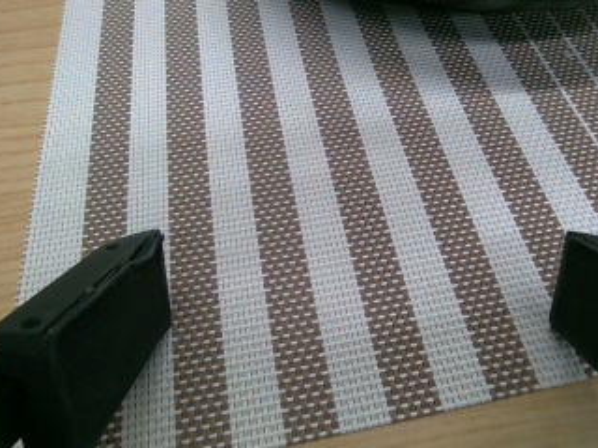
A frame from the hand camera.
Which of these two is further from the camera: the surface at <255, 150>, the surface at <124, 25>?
the surface at <124, 25>
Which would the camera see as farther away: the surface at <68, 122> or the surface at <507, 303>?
the surface at <68, 122>
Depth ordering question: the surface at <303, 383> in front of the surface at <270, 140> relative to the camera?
yes
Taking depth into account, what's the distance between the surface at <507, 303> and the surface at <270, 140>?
around 78 mm
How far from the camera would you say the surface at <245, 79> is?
around 133 mm
